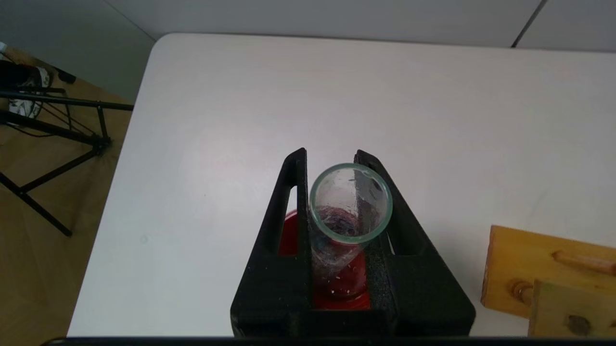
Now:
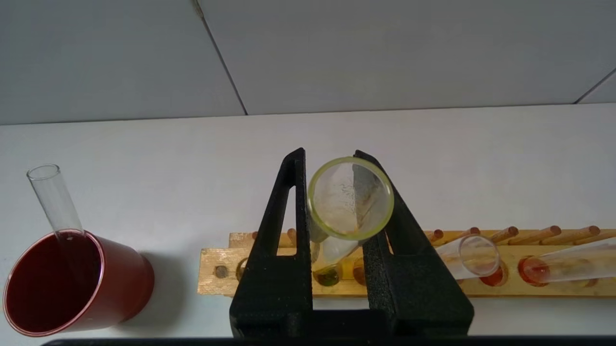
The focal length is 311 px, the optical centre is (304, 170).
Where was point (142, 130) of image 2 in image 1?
[349, 55]
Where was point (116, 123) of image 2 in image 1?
[313, 42]
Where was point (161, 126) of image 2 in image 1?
[376, 51]
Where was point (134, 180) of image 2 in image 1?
[343, 123]
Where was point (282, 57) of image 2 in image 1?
out of view
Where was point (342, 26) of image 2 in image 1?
out of view
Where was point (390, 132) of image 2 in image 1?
out of view
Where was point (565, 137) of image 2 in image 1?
out of view
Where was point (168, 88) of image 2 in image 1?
out of view
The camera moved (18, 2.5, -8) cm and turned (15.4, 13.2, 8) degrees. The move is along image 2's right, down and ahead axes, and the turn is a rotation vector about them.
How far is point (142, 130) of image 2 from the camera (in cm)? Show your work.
Match in image 1: (349, 55)
Lens distortion: small
With the camera's turn undone = (349, 55) rotated by (-15.4, -13.2, -8) degrees = (266, 144)
Disparity in x = 266 - 142 = 124 px
Pixels from centre = 266 - 304 = -38 px
Depth = (focal length * move right - pixels from centre * move ahead) / disparity = (311 * 18 - (-38) * (-8)) / 124 = (5598 - 304) / 124 = 5294 / 124 = 42.7 cm
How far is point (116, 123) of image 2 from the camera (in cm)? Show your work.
Match in image 1: (313, 42)
Lens distortion: small
With the camera's turn undone = (313, 42) rotated by (-15.4, -13.2, -8) degrees = (231, 135)
Disparity in x = 231 - 116 = 115 px
Pixels from centre = 231 - 304 = -73 px
Depth = (focal length * move right - pixels from centre * move ahead) / disparity = (311 * 18 - (-73) * (-8)) / 115 = (5598 - 584) / 115 = 5014 / 115 = 43.6 cm
